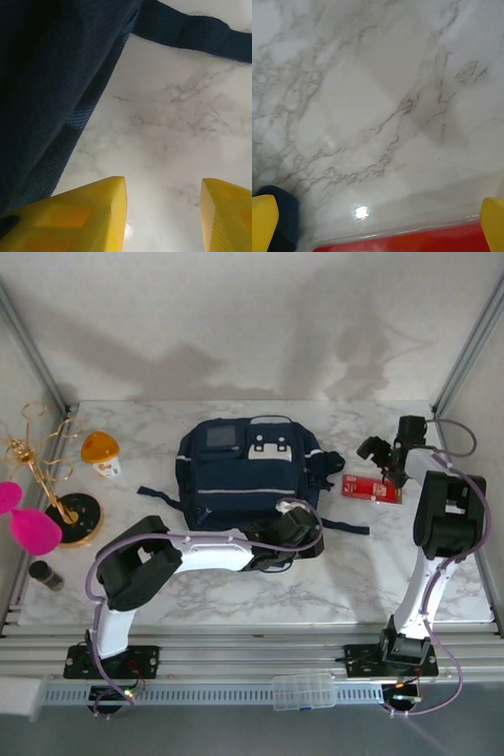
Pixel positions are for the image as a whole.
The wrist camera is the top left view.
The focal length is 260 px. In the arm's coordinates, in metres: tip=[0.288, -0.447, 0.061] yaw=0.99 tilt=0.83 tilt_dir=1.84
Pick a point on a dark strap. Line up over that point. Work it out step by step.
Dark strap: pixel (206, 34)
Going straight down, the gripper lands at: (109, 172)
Error right in the image ~ 0.061 m
Error up in the image ~ 0.083 m
Image right, in the arm's axes = (cos(yaw), sin(yaw)) = (cos(0.99), sin(0.99)) = (0.549, 0.836)
Image up, in the arm's axes = (-sin(yaw), cos(yaw)) = (-0.836, 0.549)
Move = error right * image right + error up * image up = 0.061 * (0.549, 0.836) + 0.083 * (-0.836, 0.549) = (-0.036, 0.097) m
New position = tip + move = (0.288, -0.447) + (-0.036, 0.097) = (0.252, -0.350) m
Length of the move = sqrt((-0.036)**2 + 0.097**2) = 0.103 m
Lined up to begin with (within 0.02 m)? 0.103 >= 0.02, so no
